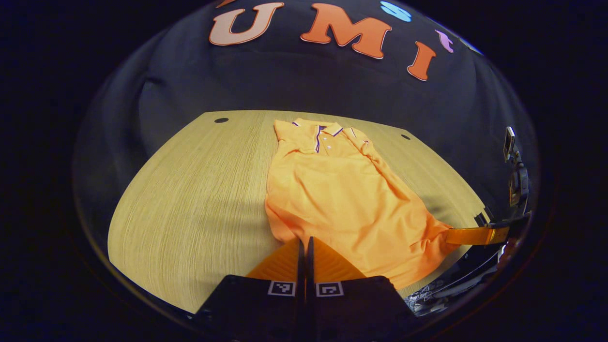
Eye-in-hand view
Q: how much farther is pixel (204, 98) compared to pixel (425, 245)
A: How much farther pixel (204, 98) is than pixel (425, 245) from the camera: 35.8 cm.
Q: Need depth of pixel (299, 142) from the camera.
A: The picture puts pixel (299, 142) at a depth of 40.7 cm.
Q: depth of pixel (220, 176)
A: Measured from the camera, pixel (220, 176) is 28.5 cm away.
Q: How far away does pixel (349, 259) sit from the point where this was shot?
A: The depth of pixel (349, 259) is 17.3 cm.
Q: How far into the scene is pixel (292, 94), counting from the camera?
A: The z-distance from the camera to pixel (292, 94) is 59.5 cm.
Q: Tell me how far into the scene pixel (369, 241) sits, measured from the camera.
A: Measured from the camera, pixel (369, 241) is 19.6 cm away.
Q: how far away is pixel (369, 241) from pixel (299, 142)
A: From pixel (299, 142) to pixel (369, 241) it is 31.6 cm.
